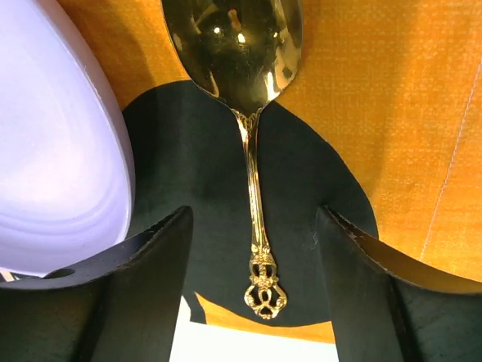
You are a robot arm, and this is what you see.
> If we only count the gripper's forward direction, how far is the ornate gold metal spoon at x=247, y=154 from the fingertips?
Roughly 0.4in
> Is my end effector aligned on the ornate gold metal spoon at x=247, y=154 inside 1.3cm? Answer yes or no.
No
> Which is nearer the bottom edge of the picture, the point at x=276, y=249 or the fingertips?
The point at x=276, y=249
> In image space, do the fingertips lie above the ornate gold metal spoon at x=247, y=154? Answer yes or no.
No
